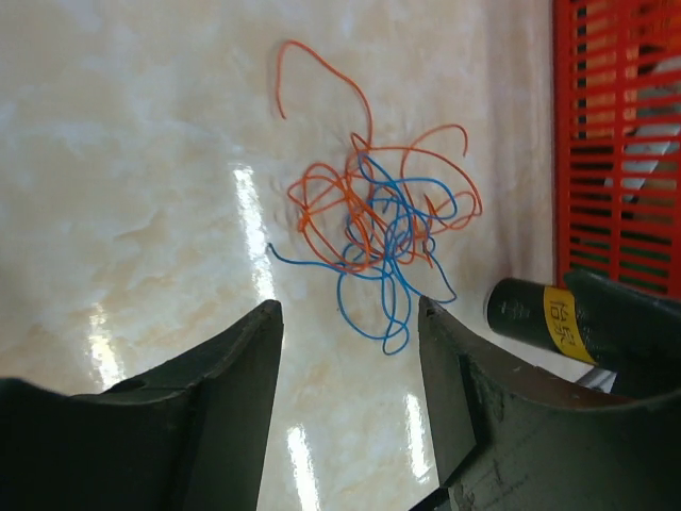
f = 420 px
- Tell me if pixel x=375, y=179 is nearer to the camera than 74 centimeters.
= Yes
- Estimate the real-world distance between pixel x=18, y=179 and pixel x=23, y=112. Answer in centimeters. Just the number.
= 3.0
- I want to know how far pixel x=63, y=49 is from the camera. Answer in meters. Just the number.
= 0.187
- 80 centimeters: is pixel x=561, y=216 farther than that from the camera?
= No
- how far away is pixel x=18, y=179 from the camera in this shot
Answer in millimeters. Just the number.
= 186
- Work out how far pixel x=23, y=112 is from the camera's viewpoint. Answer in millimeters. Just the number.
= 183
